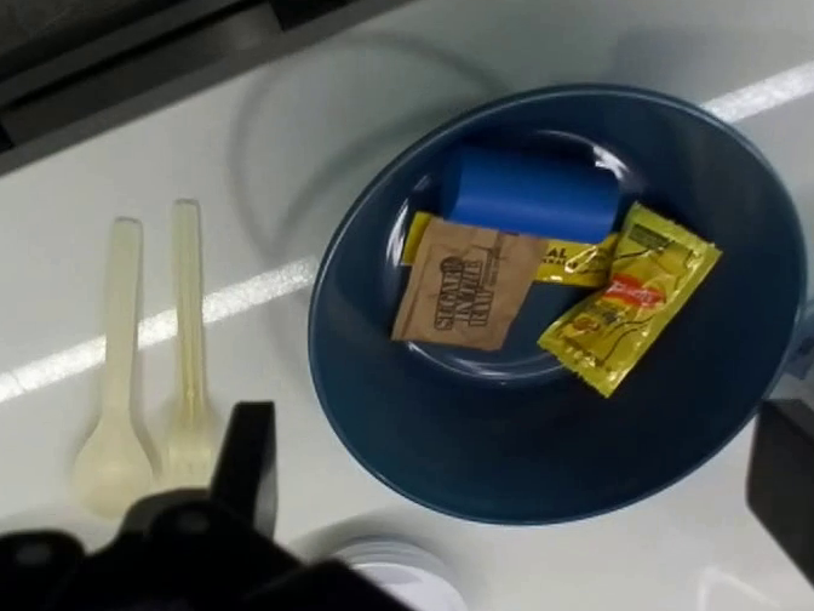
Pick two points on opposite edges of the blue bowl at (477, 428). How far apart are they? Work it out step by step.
Physical size ≈ 17.2 cm
Edge pixels: (335, 431), (778, 178)
Apparent size = sqrt((778 - 335)^2 + (431 - 178)^2) = 510 px
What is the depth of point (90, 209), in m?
0.354
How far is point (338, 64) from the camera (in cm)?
33.3
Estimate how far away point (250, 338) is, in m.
0.385
